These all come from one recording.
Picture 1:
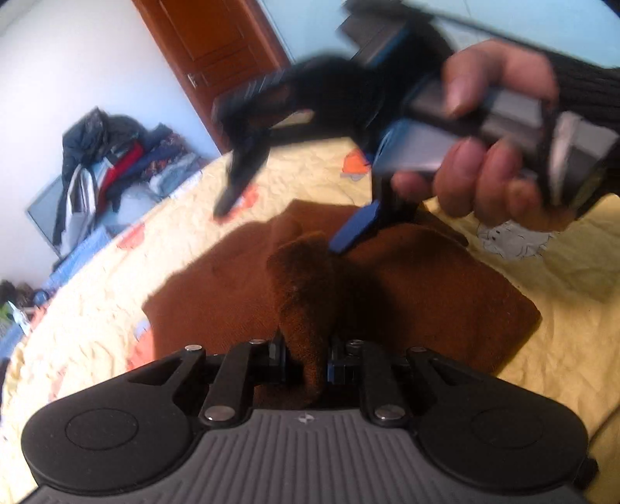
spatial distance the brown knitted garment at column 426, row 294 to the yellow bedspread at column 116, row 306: 18 in
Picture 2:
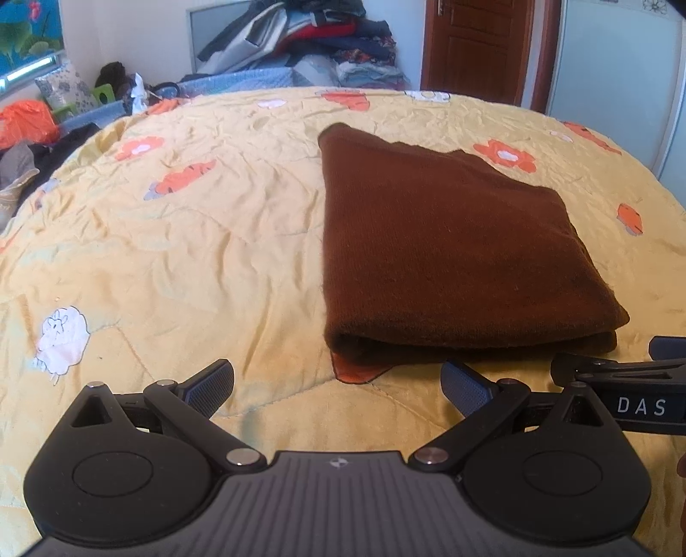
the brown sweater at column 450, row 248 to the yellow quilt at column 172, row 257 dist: 9 in
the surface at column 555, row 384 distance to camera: 6 in
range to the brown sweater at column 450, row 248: 8 in
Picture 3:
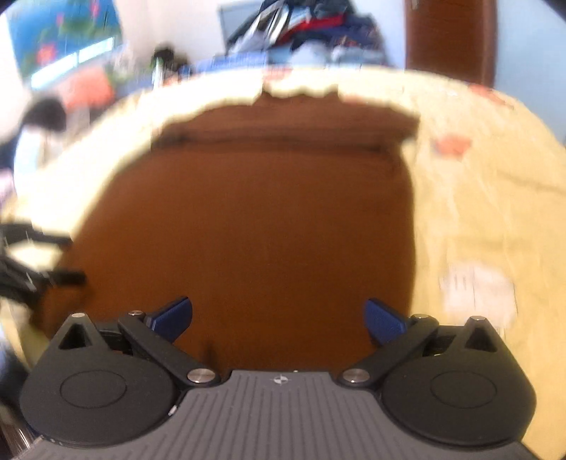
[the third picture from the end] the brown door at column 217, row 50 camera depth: 79 in
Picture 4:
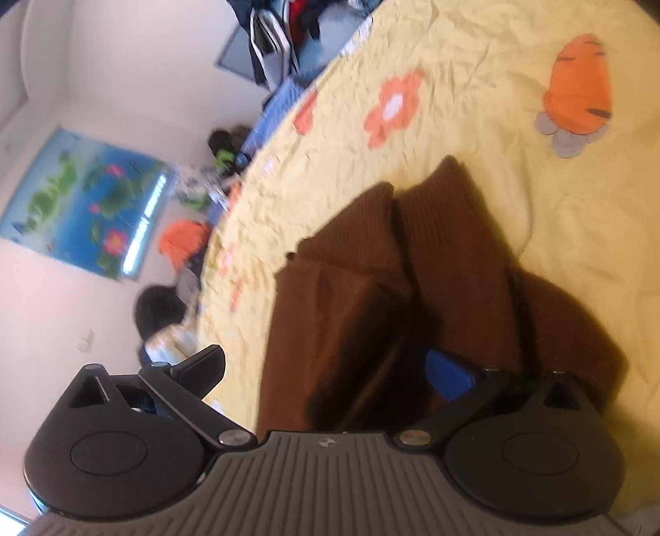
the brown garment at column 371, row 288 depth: 6 in
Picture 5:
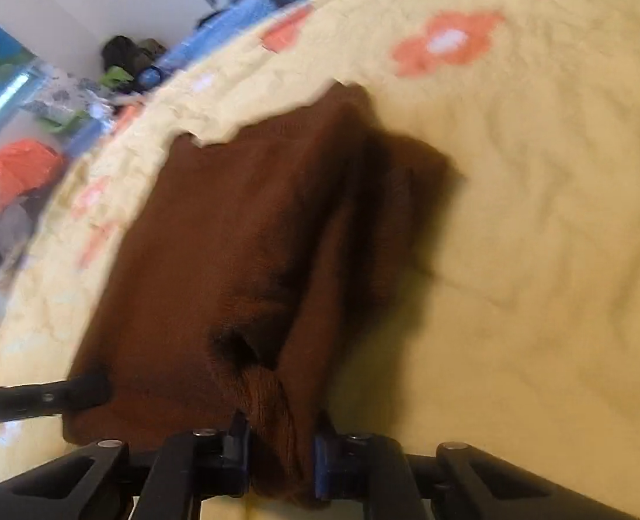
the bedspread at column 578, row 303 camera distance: 6 in
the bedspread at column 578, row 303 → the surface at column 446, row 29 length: 11 in
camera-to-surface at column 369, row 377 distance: 7 in
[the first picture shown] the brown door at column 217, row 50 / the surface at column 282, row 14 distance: 52 in
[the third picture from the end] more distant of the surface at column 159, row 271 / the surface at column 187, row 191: The surface at column 187, row 191
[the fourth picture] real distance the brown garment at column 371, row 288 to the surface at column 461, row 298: 2 in
